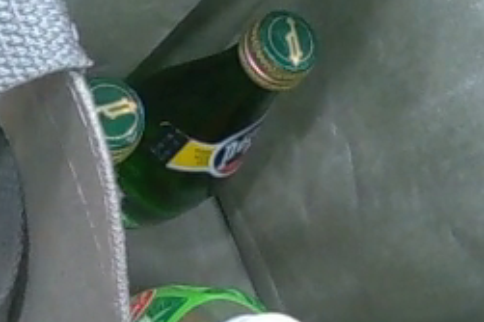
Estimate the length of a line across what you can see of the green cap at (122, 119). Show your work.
Real size ~ 2.5 cm
Opposite edges: (111, 79), (132, 151)
Size in pixels = sqrt((132 - 111)**2 + (151 - 79)**2) = 75 px
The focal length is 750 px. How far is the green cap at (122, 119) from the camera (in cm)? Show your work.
Depth = focal length * real size / size in pixels = 750 * 2.5 / 75 = 25.0 cm
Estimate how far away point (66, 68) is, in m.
0.12
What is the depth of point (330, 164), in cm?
32.6
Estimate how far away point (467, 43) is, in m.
0.26
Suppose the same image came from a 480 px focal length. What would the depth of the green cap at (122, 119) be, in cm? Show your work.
Depth = focal length * real size / size in pixels = 480 * 2.5 / 75 = 16.0 cm
